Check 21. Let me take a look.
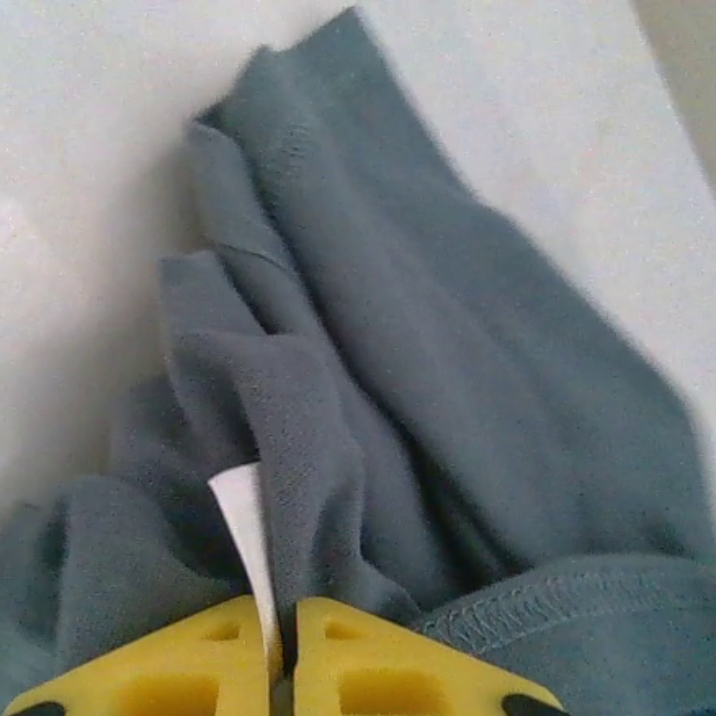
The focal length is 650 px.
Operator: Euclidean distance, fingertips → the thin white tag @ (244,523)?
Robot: About 1.9 cm.
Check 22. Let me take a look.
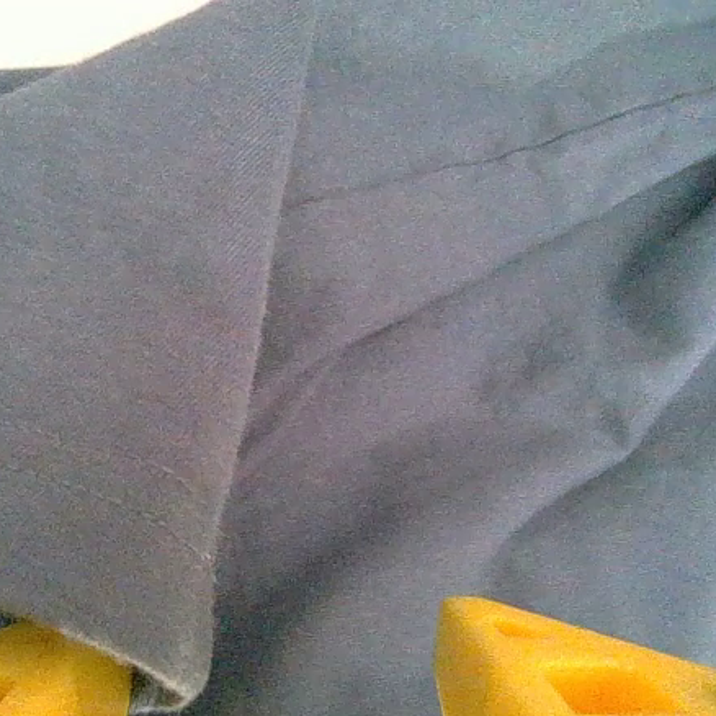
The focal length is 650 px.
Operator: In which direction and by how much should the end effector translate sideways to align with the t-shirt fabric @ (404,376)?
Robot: 2.9 cm right.
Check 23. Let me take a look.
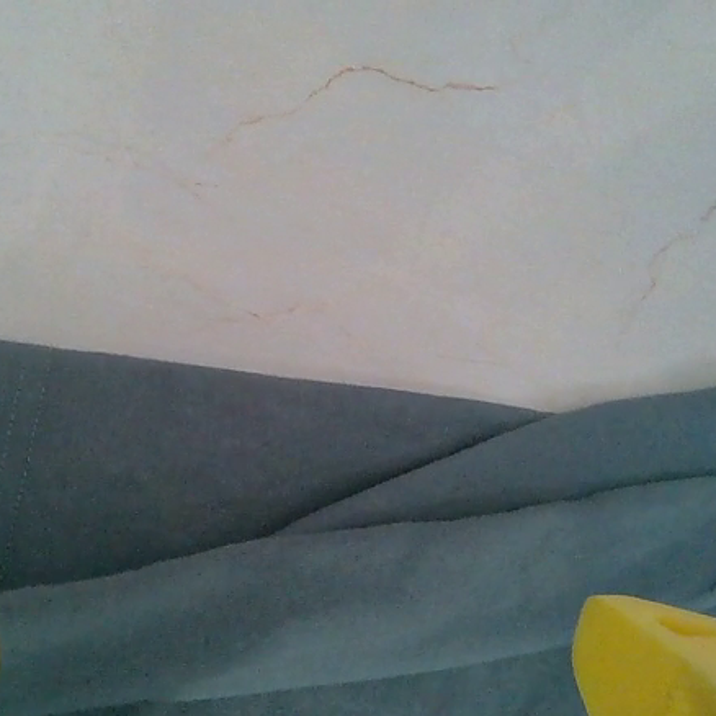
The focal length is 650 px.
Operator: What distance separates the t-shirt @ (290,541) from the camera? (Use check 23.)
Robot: About 18.1 cm.
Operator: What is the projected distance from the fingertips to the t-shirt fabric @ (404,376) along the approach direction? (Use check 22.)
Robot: About 6.9 cm.
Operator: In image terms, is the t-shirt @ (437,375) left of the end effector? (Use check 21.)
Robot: No.
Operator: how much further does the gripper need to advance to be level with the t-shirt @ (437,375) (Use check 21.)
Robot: About 8.3 cm.
